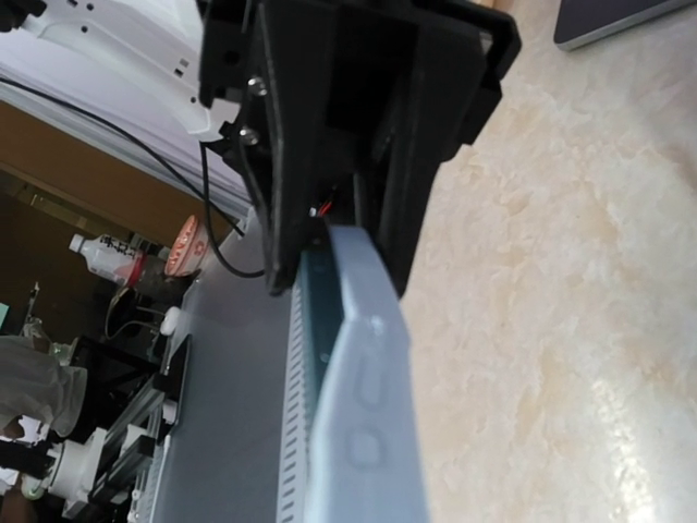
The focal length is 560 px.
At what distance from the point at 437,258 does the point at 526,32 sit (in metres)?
0.20

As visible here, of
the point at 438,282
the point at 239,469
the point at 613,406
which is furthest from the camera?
the point at 239,469

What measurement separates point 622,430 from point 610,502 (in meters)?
0.03

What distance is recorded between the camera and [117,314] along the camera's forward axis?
339.1 centimetres

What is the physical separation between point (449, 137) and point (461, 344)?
20.7 centimetres

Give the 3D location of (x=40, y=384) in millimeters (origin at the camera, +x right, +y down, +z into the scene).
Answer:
(-1516, 611, 2547)

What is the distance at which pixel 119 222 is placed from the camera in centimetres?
172.4

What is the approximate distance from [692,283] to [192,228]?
0.85m

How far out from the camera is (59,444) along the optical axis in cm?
102.4

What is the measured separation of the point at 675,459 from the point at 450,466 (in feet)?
0.42

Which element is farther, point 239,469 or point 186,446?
point 186,446

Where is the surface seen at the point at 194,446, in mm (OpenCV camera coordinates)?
(-180, 222, 641)

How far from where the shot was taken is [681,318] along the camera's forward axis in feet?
0.70

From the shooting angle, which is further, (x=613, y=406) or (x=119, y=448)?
(x=119, y=448)

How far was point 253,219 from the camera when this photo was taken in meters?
0.84

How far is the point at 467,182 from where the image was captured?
0.40m

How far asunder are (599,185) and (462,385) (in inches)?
5.33

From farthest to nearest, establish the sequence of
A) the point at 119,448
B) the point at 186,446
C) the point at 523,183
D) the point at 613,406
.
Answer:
the point at 119,448 → the point at 186,446 → the point at 523,183 → the point at 613,406

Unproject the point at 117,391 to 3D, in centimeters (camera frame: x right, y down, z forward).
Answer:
(-150.2, 86.1, 348.8)

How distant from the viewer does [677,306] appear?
21.6 cm

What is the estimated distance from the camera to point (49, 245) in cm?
526.4

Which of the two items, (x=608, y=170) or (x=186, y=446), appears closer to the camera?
(x=608, y=170)

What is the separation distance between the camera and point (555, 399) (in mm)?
252
